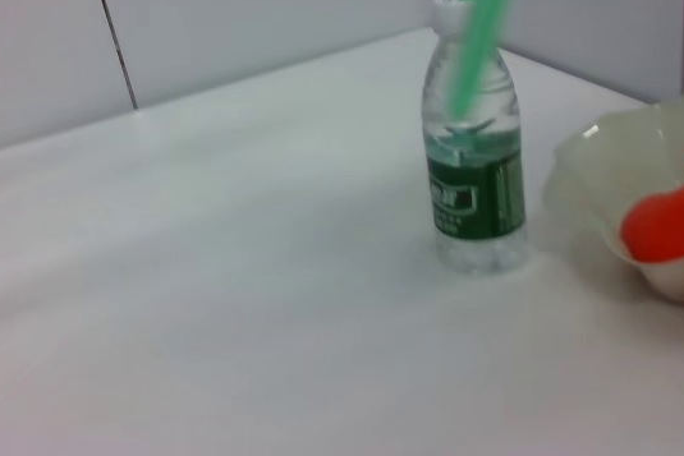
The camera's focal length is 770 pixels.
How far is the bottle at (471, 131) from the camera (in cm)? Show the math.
True span: about 5.6 cm
Edges: (425, 136), (519, 127)
Apparent span = sqrt((519 - 425)^2 + (136 - 127)^2) = 94 px
Depth = focal length * true span / apparent span = 770 * 5.6 / 94 = 45.9 cm
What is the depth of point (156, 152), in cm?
77.0
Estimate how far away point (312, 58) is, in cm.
96.1
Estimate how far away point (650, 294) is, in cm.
46.0
